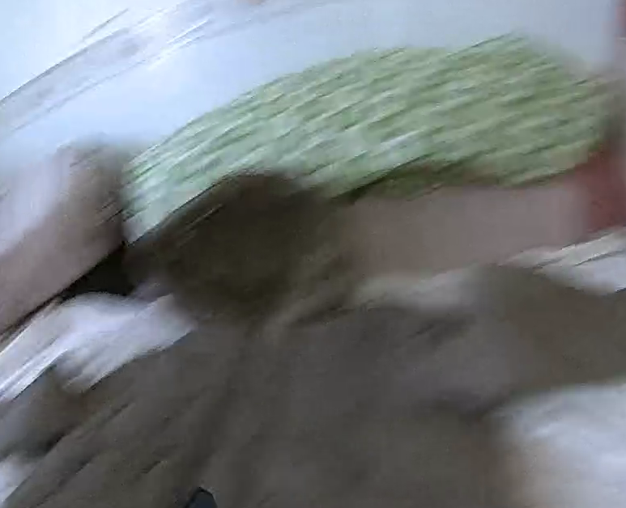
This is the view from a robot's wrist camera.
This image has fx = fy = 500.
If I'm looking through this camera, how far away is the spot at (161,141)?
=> Roughly 1065 millimeters.
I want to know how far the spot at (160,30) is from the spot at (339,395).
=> Roughly 902 millimeters.
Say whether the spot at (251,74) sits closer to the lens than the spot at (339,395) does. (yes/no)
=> No.
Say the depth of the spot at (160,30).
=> Roughly 993 millimeters.
